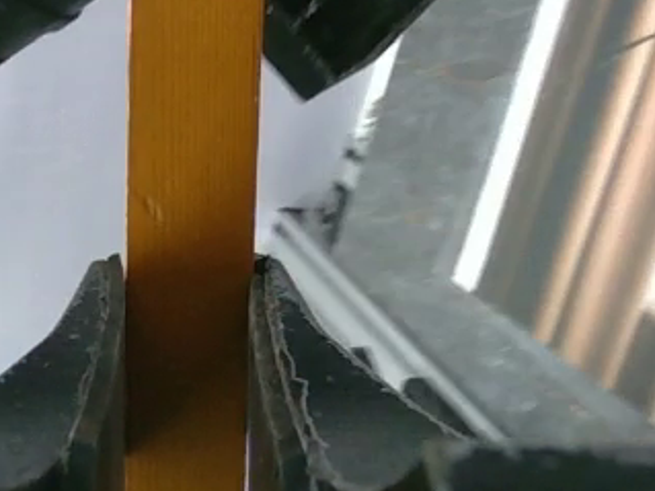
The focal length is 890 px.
Camera-to-point at (419, 379) range?

~61cm

Camera-to-point at (243, 25) range?

~13cm

Camera-to-point at (226, 270) range?

~13cm

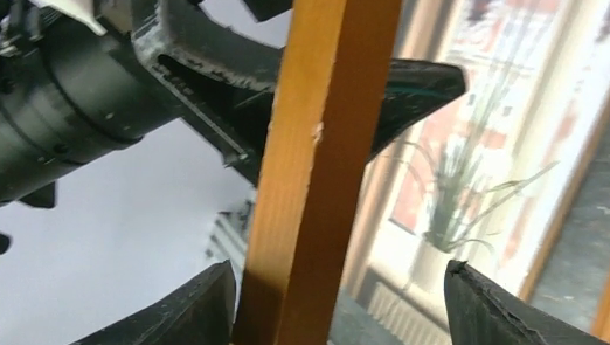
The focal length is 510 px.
Camera-to-point at (499, 248) range?

~44cm

Camera-to-point at (98, 208) range?

~75cm

Camera-to-point at (500, 76) range?

~45cm

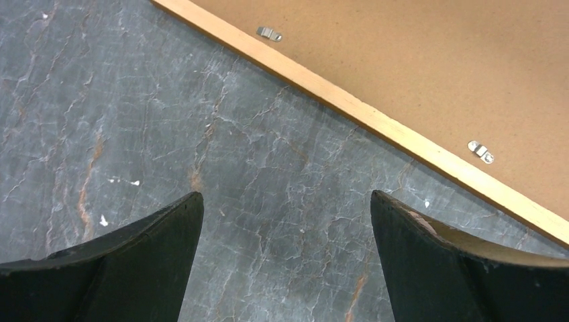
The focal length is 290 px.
Camera-to-point at (196, 27) range?

~25cm

Camera-to-point at (115, 78) range?

~27cm

Camera-to-point at (32, 121) range?

~28cm

